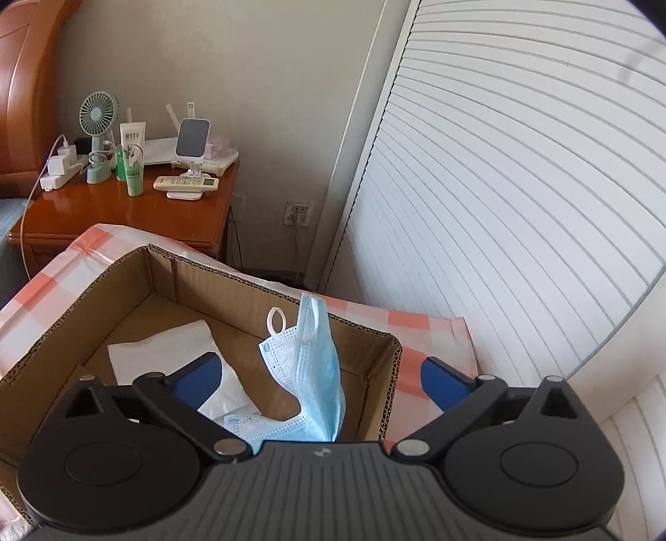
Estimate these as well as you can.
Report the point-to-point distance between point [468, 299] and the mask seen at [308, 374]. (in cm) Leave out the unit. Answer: 28.4
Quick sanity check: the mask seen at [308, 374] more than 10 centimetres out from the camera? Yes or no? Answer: Yes
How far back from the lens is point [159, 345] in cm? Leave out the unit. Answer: 23.3
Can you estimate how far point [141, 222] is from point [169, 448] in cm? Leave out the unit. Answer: 53.7
